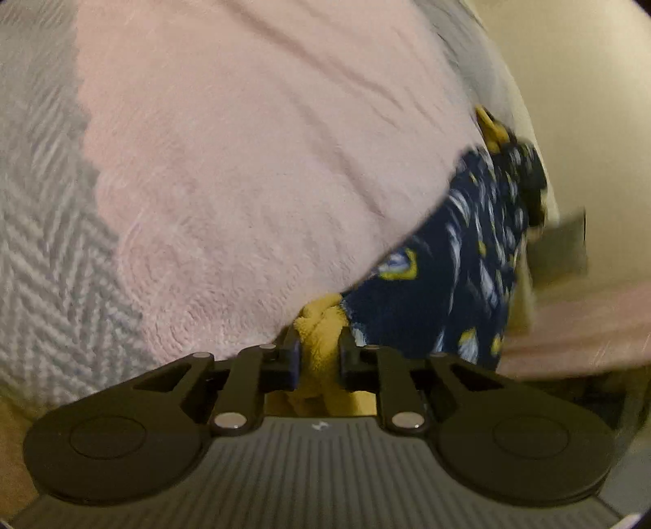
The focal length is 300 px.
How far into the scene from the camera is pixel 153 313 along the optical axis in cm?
11.4

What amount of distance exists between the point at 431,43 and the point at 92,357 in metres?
1.030

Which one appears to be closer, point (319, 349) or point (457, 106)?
point (319, 349)

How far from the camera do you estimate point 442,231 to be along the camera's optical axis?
11.60 inches

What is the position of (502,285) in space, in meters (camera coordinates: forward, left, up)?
(0.465, -0.323, -0.038)

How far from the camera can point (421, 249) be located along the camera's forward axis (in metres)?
0.252

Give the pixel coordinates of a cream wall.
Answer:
(586, 102)

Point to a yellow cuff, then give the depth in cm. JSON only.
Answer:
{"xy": [322, 326], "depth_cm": 14.5}

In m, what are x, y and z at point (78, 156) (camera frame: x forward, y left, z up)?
(0.095, 0.104, 0.047)

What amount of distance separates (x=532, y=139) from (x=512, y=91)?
0.910 ft

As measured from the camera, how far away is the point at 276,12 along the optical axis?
21.0cm

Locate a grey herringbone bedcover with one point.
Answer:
(41, 228)

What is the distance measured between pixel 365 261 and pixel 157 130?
17.5cm

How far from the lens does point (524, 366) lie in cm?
106.6

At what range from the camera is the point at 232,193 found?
6.29 inches

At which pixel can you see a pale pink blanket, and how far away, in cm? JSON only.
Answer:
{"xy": [252, 163], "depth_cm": 17.5}

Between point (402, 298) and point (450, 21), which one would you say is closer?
point (402, 298)

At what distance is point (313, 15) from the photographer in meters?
0.255

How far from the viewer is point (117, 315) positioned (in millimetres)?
102

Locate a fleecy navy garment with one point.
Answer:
(460, 261)

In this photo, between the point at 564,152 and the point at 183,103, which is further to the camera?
the point at 564,152
